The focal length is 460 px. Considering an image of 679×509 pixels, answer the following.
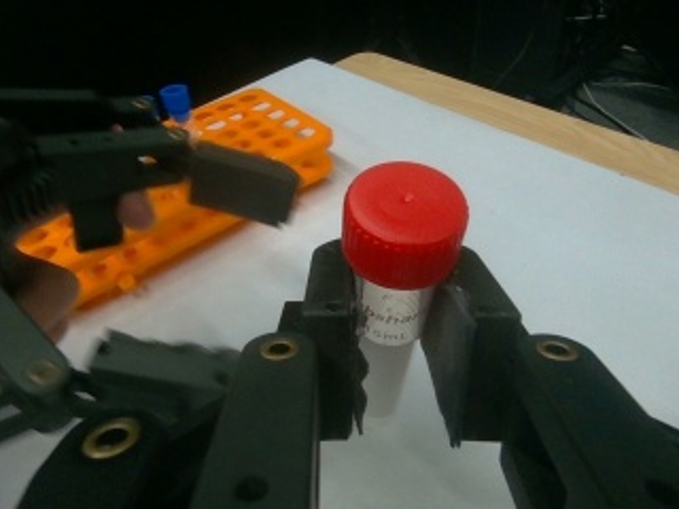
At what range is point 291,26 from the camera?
129.1cm

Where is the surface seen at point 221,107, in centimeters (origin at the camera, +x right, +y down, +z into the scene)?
(-10.7, -13.4, 41.9)

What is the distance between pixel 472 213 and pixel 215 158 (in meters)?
0.236

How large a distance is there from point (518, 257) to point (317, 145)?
17.1cm

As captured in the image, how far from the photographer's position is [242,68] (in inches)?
47.26

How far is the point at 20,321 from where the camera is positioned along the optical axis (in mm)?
107

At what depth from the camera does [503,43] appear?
141.0 centimetres

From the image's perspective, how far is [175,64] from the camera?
104.1 centimetres

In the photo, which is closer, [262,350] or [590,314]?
[262,350]

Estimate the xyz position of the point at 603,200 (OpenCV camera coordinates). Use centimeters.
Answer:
(20.2, -4.1, 34.8)

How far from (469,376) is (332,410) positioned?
23mm

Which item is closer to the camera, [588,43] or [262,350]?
[262,350]

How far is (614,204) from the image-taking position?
0.343m

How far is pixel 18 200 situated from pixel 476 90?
499mm

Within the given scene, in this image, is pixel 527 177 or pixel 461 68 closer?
pixel 527 177

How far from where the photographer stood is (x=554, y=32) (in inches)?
54.57

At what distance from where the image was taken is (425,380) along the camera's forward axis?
256 millimetres
